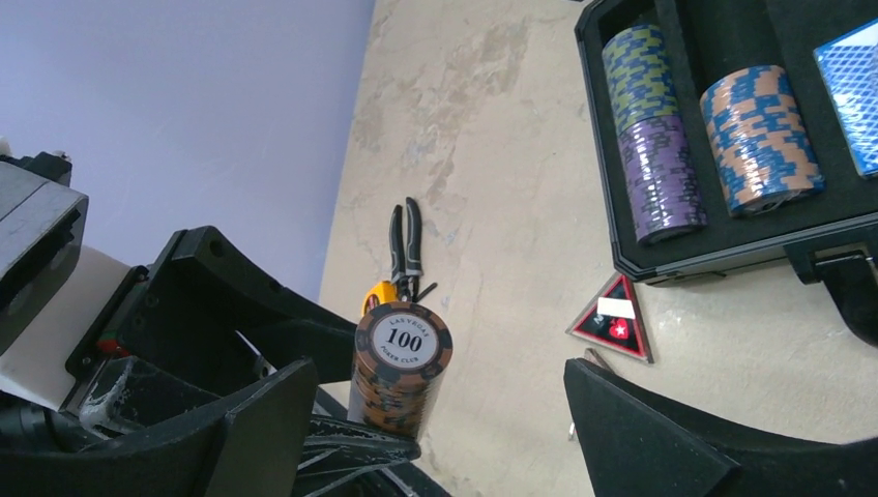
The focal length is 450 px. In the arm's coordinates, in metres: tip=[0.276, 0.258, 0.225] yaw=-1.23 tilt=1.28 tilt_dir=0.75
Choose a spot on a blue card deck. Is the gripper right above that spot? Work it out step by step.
Blue card deck: pixel (854, 93)
Where the gripper would land: (720, 382)
Error right in the image ~ 0.104 m
Error up in the image ~ 0.113 m
Image right, in the arm's axes = (cos(yaw), sin(yaw)) = (cos(-1.23), sin(-1.23)) = (0.334, -0.942)
Image up, in the arm's axes = (-sin(yaw), cos(yaw)) = (0.942, 0.334)
Move = error right * image right + error up * image up = 0.104 * (0.334, -0.942) + 0.113 * (0.942, 0.334) = (0.141, -0.060) m
Target = tip + move = (0.276, 0.258) + (0.141, -0.060) = (0.417, 0.198) m
Distance to move = sqrt(0.141**2 + (-0.060)**2) = 0.153 m
Lined up (within 0.02 m)? 0.153 >= 0.02, so no
